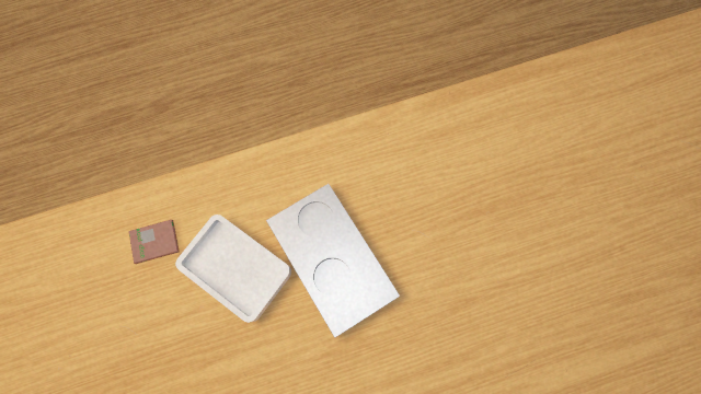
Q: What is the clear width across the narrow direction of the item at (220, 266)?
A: 6.5 centimeters
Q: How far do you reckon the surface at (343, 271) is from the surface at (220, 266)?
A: 14.3 centimeters
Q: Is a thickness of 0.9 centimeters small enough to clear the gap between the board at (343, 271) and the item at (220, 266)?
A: No
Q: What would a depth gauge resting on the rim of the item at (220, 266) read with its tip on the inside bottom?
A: 1.2 centimeters
